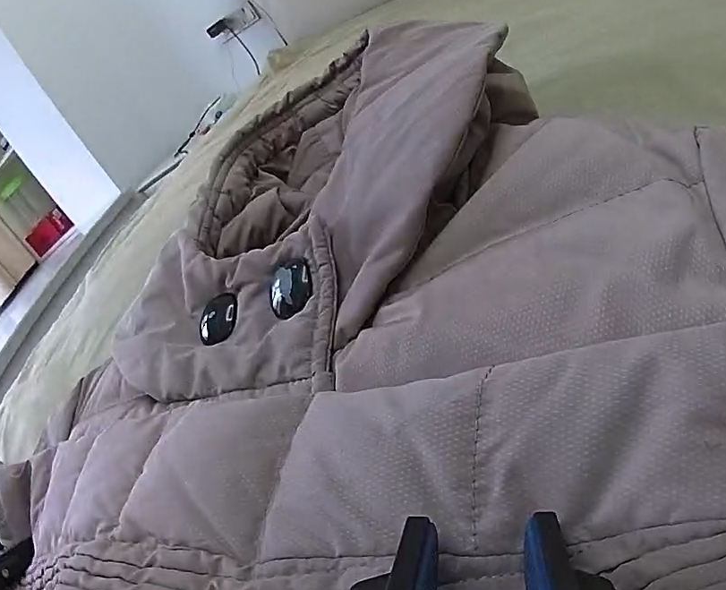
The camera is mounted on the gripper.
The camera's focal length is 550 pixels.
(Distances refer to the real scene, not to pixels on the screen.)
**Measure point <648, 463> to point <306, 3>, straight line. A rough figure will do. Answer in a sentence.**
The estimated distance from point <306, 3> to point <648, 463> is 181 cm.

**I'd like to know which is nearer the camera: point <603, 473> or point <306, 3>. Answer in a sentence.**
Weighing point <603, 473> against point <306, 3> for camera distance, the nearer is point <603, 473>.

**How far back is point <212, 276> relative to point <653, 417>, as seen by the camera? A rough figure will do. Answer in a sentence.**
Depth-wise, point <212, 276> exceeds point <653, 417> by 18 cm.

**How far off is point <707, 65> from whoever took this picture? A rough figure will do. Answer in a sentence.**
Looking through the camera, point <707, 65> is about 33 cm away.

